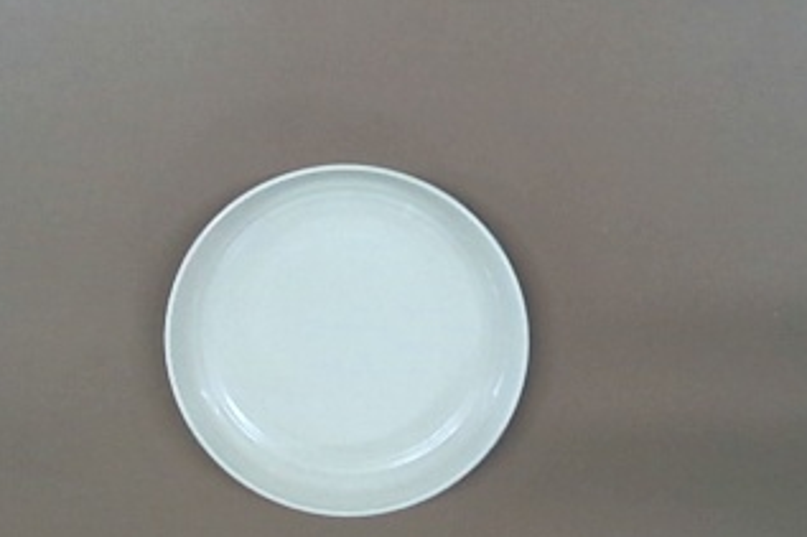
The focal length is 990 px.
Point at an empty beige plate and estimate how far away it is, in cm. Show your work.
Location: (347, 339)
Edge pixels: (164, 341), (530, 341)
Size in the image = 530 − 164 = 366 px
Physical size ≈ 20.1 cm
Distance from the camera = focal length × physical size ÷ size in the image = 990 × 20.1 ÷ 366 = 54.4 cm
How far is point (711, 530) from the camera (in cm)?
57.1
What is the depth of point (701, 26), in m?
0.527
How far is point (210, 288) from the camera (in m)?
0.548
